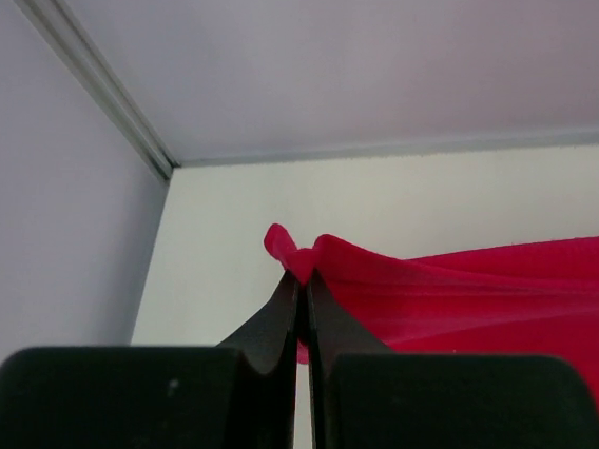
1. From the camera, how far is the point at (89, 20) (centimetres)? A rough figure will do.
45
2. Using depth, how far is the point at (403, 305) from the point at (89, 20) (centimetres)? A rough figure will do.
48
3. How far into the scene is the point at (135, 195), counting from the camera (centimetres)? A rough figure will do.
60
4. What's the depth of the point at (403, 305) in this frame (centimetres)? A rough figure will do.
14
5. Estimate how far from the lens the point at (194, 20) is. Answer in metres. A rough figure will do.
0.45
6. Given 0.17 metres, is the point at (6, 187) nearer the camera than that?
No.
